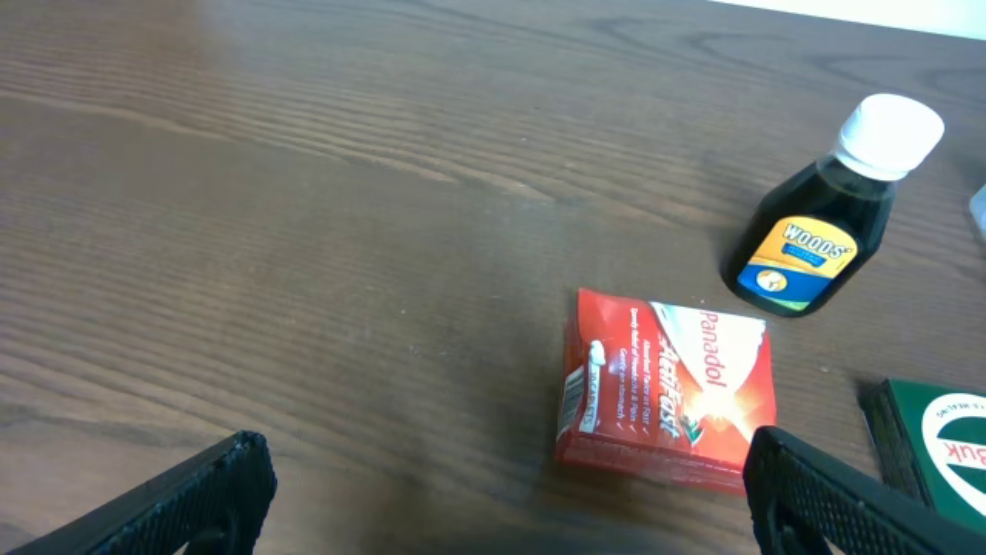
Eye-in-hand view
- Would a 0.09 metres slot accommodate the bottle @ 809,241 widthwise?
- yes
- How wide is the red box @ 669,384, so I know how far to open the claw? Use m.
- 0.083 metres
- Work out how far the dark green box @ 926,418 is from the bottle @ 809,241. Use m.
- The distance is about 0.085 metres.
- The dark green box @ 926,418 is how far from the camera? Use m.
- Approximately 0.204 metres.
